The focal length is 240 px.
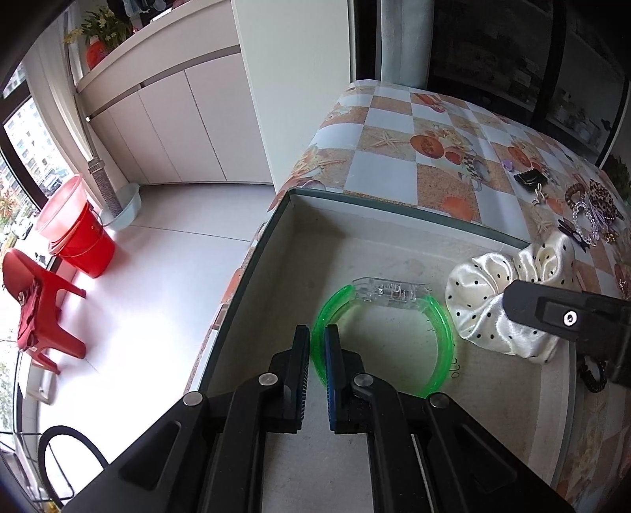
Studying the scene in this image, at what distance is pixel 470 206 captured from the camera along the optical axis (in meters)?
0.185

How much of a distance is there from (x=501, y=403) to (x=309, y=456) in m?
0.118

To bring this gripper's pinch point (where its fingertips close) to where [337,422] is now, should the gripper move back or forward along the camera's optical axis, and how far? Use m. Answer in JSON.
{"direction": "back", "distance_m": 0.065}

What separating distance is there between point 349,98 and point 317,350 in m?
0.382

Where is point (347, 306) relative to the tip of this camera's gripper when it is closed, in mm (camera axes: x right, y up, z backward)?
(17, 13, -10)

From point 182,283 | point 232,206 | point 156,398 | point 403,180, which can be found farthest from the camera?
point 232,206

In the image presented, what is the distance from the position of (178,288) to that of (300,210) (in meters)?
0.870

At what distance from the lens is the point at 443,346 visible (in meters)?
0.120

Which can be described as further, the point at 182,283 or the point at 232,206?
the point at 232,206

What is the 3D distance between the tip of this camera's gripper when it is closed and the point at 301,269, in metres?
0.045

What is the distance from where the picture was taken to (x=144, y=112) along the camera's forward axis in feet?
2.176

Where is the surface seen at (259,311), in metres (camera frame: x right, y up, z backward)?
(-0.033, -0.024, -0.133)

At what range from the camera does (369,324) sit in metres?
0.135

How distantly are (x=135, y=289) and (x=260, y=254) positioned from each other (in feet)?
3.463

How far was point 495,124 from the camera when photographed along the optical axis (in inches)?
11.53

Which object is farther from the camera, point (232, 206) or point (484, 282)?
point (232, 206)

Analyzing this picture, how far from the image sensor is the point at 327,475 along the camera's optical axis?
0.093 metres

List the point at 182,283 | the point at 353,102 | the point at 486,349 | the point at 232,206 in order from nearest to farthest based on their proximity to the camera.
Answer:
the point at 486,349 < the point at 353,102 < the point at 182,283 < the point at 232,206

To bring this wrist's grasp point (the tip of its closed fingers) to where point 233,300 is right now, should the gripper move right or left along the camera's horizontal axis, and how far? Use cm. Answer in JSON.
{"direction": "left", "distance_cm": 4.1}

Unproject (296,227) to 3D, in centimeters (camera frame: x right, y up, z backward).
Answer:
(-1.5, 2.9, -16.3)

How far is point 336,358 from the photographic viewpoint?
0.305 ft

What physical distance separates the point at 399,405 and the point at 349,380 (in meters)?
0.023

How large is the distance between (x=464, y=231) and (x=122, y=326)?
1137 millimetres

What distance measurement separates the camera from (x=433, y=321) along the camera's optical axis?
0.427 ft

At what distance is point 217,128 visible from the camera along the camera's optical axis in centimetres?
73.5

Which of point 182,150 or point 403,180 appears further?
point 182,150

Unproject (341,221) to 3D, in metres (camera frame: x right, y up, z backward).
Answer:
(0.015, 0.032, -0.160)
